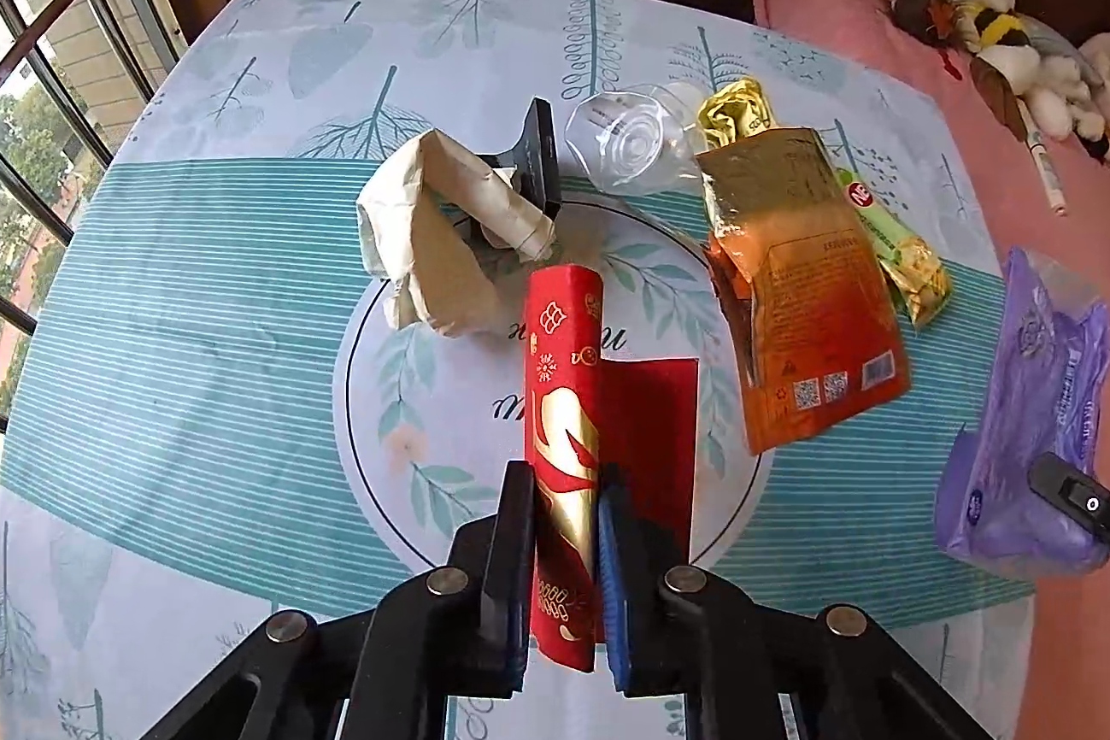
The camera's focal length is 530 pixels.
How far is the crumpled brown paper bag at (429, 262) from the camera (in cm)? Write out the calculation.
Physical size ≈ 7.6 cm
Endpoints: (388, 318), (498, 172)
Size in pixels = √((498 - 388)² + (318 - 172)²) = 183 px
Distance from the camera = focal length · physical size / size in pixels = 530 · 7.6 / 183 = 22.0 cm
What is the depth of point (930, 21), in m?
0.632
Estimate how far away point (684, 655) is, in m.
0.064
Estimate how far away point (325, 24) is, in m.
0.322
